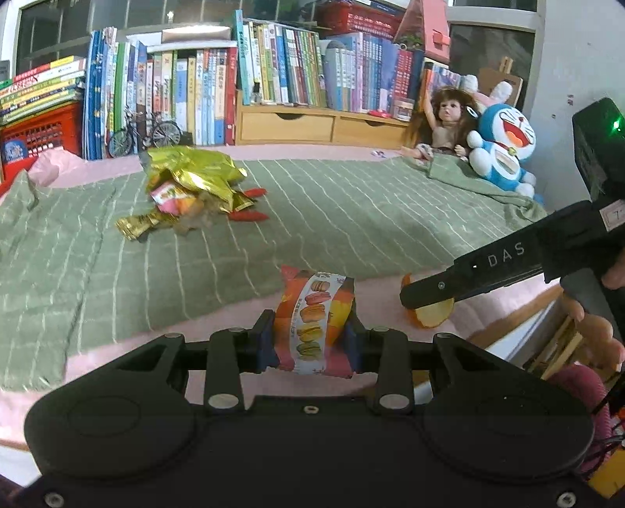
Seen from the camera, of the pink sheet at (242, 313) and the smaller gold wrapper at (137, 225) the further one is the smaller gold wrapper.
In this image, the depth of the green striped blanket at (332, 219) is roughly 13.9 in.
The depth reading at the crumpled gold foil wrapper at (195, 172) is 11.5 in.
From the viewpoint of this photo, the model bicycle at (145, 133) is 20.9 in away.
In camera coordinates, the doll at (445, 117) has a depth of 25.5 in.
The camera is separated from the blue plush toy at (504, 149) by 21.6 in.
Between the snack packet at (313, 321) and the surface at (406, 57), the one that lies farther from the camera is the surface at (406, 57).
